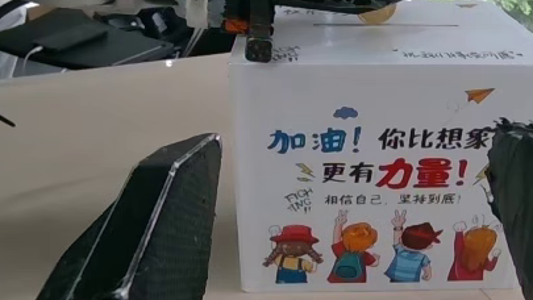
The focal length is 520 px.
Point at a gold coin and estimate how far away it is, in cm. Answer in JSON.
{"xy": [379, 16], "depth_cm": 30.1}
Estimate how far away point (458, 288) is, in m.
0.286
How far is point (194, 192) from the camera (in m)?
0.084
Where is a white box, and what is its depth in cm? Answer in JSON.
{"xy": [363, 125], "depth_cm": 25.3}
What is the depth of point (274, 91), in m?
0.250
